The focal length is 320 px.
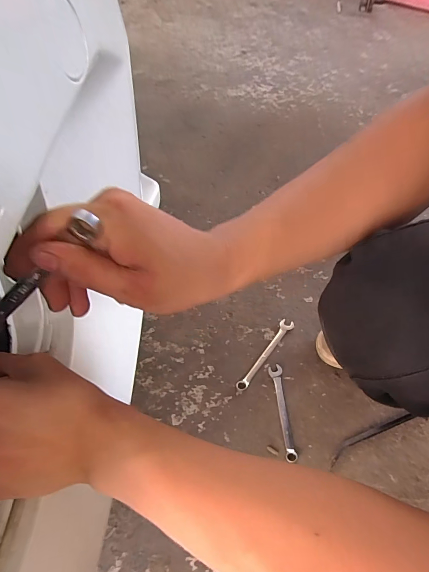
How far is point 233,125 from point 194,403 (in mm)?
957

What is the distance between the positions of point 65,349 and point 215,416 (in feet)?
1.01

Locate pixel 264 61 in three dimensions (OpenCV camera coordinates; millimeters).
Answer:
(231, -895, 1568)

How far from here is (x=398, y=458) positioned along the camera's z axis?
435 mm

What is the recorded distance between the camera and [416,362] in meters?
0.16

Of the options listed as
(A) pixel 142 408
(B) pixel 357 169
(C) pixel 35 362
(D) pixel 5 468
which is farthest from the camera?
(A) pixel 142 408

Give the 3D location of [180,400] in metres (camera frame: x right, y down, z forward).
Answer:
(-0.058, 0.202, 0.540)

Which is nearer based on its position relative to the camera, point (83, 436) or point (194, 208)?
point (83, 436)

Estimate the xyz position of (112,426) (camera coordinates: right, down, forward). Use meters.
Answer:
(-0.062, 0.088, 0.195)

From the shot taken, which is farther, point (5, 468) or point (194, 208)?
point (194, 208)

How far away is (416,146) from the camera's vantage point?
25.9cm

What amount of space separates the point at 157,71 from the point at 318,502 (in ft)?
5.22

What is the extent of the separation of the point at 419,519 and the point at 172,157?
1055 millimetres

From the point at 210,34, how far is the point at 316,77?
0.58 m

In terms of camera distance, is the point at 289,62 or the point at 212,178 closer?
the point at 212,178

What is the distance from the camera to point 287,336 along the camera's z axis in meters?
0.61

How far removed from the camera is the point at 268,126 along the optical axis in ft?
3.83

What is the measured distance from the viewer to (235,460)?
0.18 meters

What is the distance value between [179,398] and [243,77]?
134.0 centimetres

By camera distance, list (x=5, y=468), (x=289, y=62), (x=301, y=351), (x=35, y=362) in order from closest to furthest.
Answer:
1. (x=5, y=468)
2. (x=35, y=362)
3. (x=301, y=351)
4. (x=289, y=62)

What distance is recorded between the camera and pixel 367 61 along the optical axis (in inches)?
63.20

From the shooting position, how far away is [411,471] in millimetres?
419

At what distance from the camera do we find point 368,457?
441mm
